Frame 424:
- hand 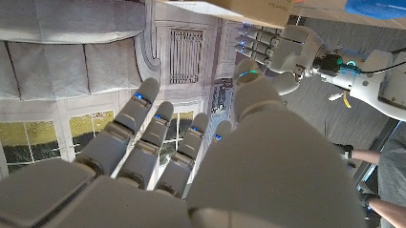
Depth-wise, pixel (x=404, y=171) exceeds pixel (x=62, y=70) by 43.7 cm.
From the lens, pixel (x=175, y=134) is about 95.1 cm away.
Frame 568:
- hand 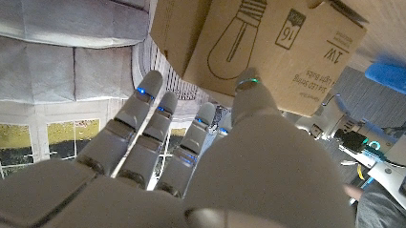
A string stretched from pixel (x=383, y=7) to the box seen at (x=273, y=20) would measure 6.6 cm.
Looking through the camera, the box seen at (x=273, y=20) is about 15.7 cm away.
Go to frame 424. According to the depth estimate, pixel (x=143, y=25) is 74.1 cm from the camera.
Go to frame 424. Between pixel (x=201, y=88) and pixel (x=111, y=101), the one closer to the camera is pixel (x=111, y=101).
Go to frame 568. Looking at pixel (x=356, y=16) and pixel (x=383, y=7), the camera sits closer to pixel (x=383, y=7).
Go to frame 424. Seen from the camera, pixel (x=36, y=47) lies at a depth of 58.9 cm.
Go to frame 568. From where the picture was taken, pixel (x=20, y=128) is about 56.9 cm away.
